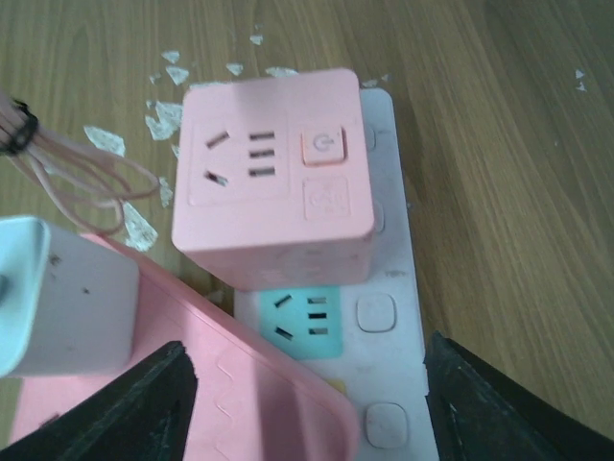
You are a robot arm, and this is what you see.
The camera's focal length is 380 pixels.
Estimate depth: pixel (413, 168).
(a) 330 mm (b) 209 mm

b

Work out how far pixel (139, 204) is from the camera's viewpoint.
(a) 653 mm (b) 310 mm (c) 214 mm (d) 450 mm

c

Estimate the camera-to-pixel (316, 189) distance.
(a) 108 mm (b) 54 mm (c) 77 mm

a

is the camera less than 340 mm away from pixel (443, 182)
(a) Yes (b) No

a

